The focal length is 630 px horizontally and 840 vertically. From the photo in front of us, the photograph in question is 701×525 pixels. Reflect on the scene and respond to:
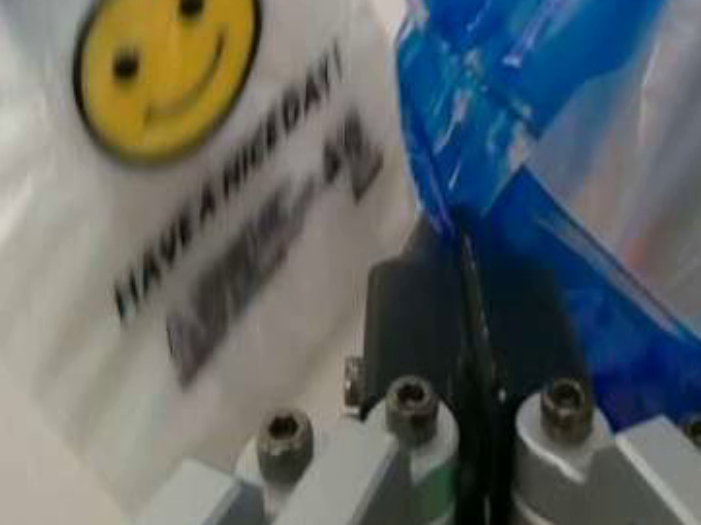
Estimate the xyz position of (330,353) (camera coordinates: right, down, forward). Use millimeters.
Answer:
(-14, 51, 478)

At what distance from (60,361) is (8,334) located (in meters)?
0.029

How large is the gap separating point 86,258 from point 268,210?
0.386ft

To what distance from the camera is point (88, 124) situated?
0.361 meters

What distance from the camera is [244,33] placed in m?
0.416

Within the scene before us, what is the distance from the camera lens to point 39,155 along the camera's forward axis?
34.8cm

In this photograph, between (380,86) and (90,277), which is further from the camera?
(380,86)

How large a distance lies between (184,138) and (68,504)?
18.1cm

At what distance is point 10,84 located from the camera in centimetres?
33.8

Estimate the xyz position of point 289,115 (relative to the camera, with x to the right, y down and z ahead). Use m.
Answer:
(-0.041, -0.075, 0.435)

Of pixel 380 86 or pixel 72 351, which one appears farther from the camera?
pixel 380 86

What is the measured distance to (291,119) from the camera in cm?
43.6

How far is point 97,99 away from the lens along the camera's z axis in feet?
1.193

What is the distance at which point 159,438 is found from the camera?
40.0 cm

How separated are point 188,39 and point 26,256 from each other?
0.135 m

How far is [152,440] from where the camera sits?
397 millimetres
